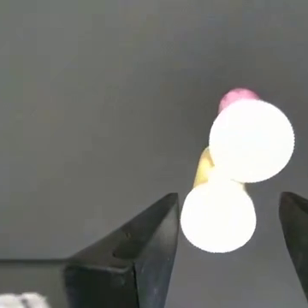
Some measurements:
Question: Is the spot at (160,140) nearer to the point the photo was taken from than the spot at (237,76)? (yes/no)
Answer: No.

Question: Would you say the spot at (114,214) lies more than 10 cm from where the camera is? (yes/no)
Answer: Yes.

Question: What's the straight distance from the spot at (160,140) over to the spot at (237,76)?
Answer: 5.5 cm.

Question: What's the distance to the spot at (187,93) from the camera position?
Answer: 14.6 cm.

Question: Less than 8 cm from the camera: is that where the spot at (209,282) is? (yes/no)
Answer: No.

